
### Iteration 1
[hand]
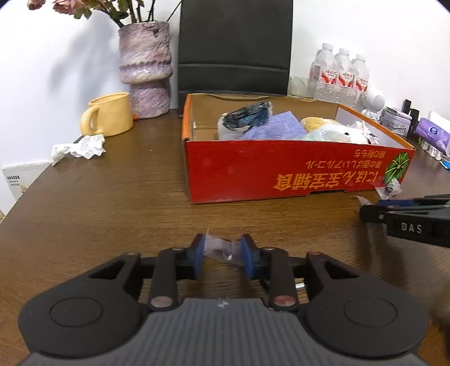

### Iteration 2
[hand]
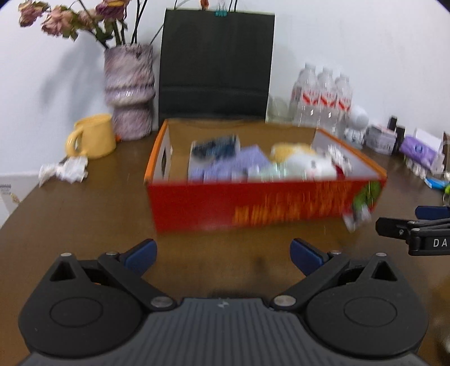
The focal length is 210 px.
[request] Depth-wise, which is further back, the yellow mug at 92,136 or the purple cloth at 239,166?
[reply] The yellow mug
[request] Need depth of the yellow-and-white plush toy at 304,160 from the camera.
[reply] 27.3 centimeters
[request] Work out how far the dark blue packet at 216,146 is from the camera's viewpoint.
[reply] 25.7 centimeters
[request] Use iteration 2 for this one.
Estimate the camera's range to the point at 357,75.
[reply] 51.8 centimeters
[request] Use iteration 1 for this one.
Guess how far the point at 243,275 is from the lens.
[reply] 14.9 centimeters
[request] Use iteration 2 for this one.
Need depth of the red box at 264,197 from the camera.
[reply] 21.6 centimeters
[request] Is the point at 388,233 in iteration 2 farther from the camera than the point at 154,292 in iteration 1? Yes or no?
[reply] Yes
